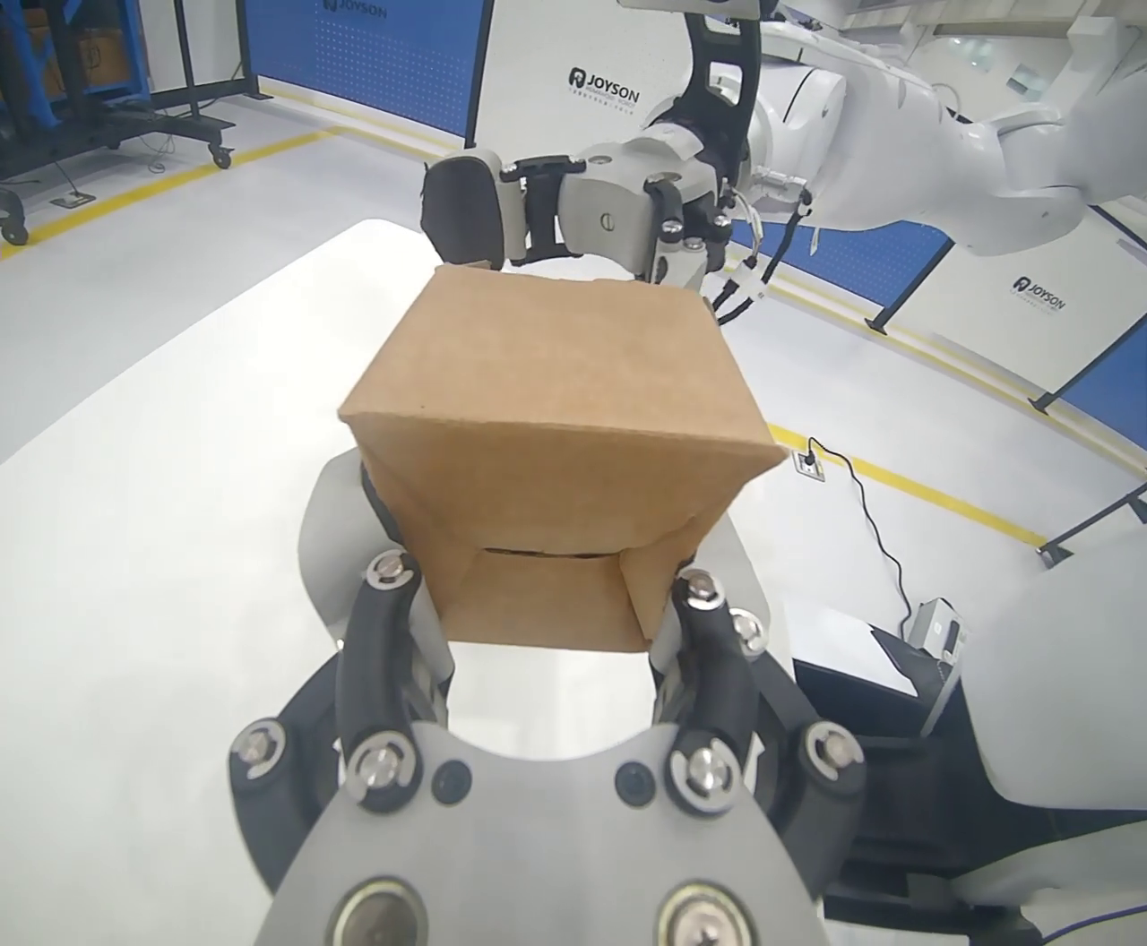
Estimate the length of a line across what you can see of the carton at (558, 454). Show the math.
Physical size: about 8.1 cm
Edges: (392, 333), (692, 552)
Size in pixels = sqrt((692 - 392)^2 + (552 - 333)^2) = 371 px
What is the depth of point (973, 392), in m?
2.603
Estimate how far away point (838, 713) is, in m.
0.639
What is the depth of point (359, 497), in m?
0.097
